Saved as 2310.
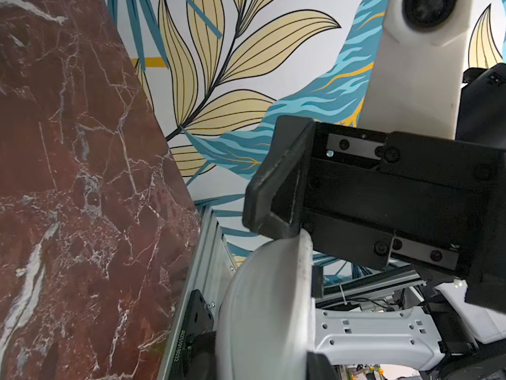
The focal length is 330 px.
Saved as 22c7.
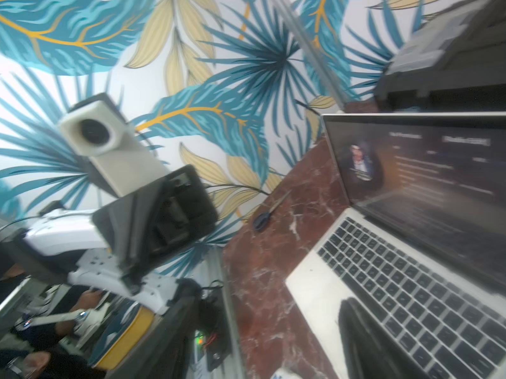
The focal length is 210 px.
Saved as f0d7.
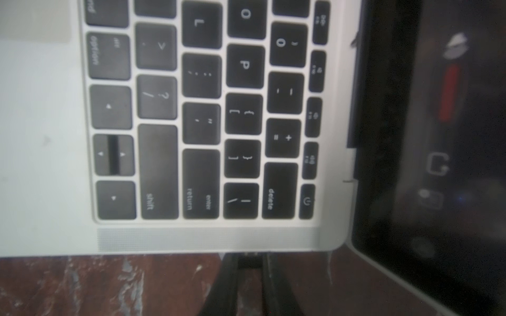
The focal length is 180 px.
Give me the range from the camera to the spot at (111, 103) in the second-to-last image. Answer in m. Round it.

~0.19 metres.

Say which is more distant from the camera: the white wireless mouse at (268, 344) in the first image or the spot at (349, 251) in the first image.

The spot at (349, 251) in the first image.

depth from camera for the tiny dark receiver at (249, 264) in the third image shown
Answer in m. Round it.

~0.09 metres.

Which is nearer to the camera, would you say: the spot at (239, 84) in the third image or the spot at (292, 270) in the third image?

The spot at (239, 84) in the third image.

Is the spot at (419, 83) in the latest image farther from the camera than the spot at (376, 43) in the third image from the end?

Nope.

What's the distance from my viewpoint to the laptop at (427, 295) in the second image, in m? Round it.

~0.28 metres.

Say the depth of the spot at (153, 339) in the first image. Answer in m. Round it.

~0.40 metres.

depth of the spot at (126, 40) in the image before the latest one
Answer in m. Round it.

~0.60 metres.

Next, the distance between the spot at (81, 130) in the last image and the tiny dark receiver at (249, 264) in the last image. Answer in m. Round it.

~0.10 metres.

